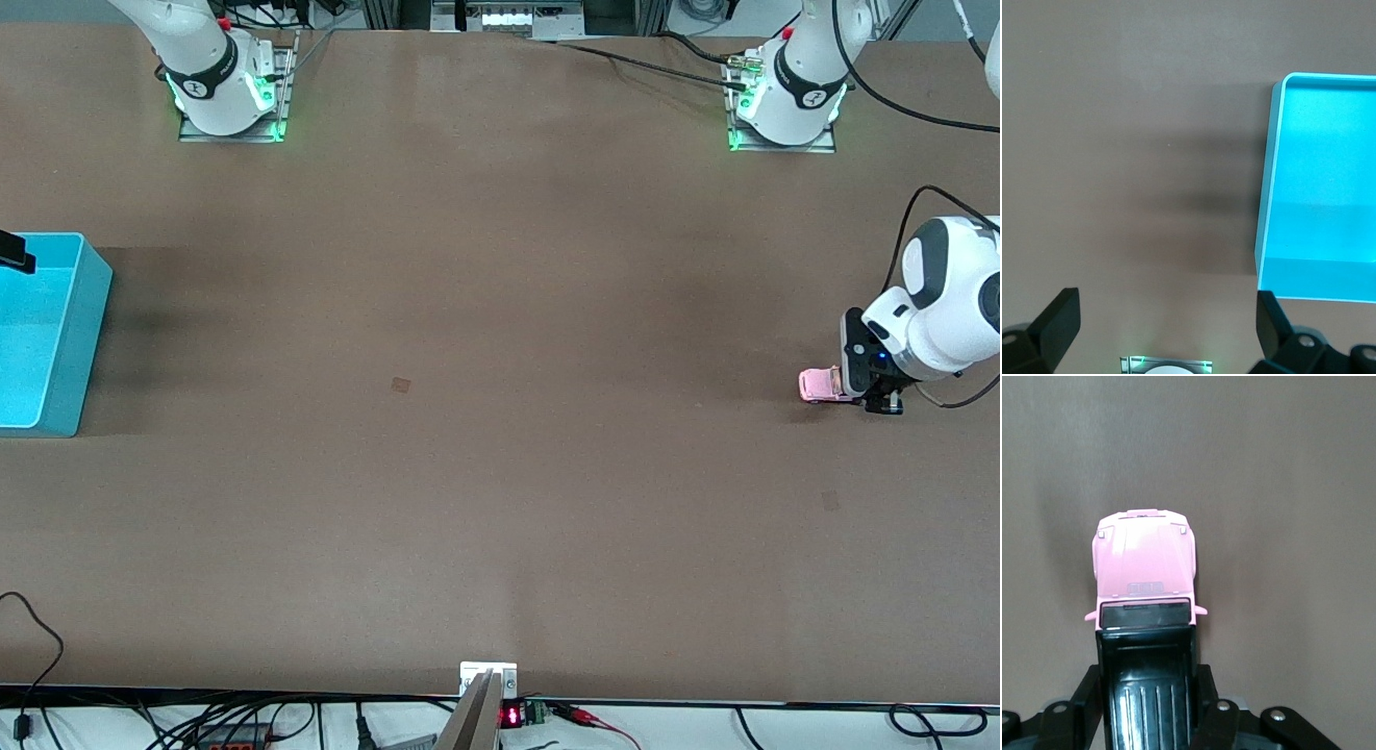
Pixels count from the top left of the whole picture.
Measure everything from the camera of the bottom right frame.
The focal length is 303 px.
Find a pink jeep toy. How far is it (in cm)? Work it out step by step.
Pixel: (1144, 569)
Endpoints: (1095, 629), (1195, 629)
Size in the image = 1195 - 1095 = 100 px
Actual size: about 4.5 cm
Distance from the camera = focal length * actual size / size in the image = 303 * 4.5 / 100 = 13.6 cm
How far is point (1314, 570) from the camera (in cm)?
17.8
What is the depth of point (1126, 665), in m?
0.135
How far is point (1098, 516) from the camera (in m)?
0.168
